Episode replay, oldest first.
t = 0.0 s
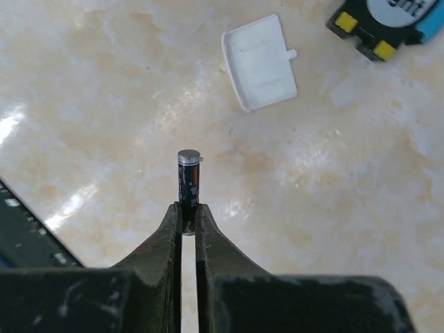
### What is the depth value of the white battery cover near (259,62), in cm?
Approximately 18.4cm.

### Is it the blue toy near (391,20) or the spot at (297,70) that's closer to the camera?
The blue toy near (391,20).

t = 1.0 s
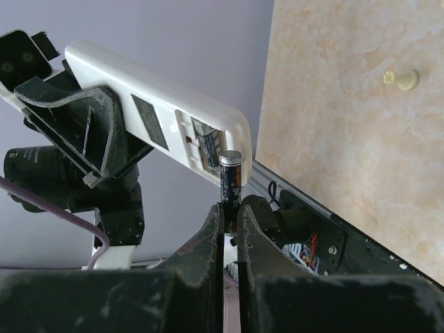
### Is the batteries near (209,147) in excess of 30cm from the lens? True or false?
False.

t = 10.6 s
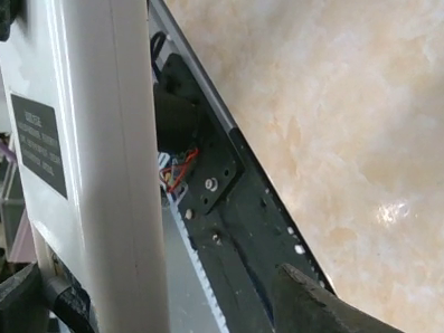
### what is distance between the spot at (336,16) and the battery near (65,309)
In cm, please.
Approximately 34.2cm.

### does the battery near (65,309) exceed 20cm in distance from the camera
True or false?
False.

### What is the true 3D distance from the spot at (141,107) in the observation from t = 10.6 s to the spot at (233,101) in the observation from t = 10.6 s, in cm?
Approximately 41.1cm.

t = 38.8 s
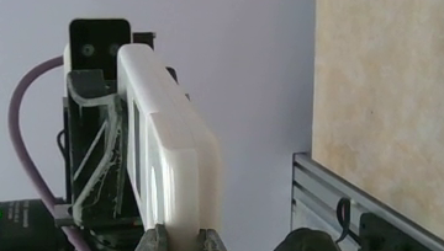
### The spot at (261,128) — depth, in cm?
Approximately 77.3cm.

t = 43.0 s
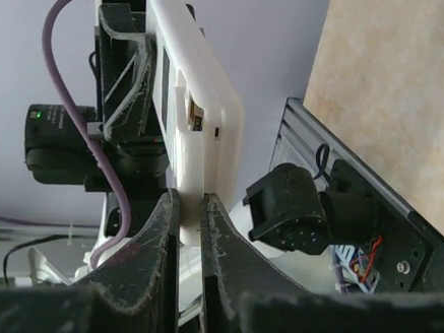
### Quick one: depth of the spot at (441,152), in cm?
Approximately 43.8cm.

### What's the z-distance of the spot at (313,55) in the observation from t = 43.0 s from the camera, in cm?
Approximately 75.5cm.

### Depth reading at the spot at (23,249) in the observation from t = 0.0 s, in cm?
Approximately 25.6cm.

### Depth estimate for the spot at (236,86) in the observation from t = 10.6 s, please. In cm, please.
Approximately 48.4cm.

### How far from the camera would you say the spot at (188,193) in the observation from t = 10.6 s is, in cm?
Approximately 51.4cm.

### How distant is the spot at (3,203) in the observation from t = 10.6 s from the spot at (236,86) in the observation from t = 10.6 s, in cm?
Approximately 68.0cm.

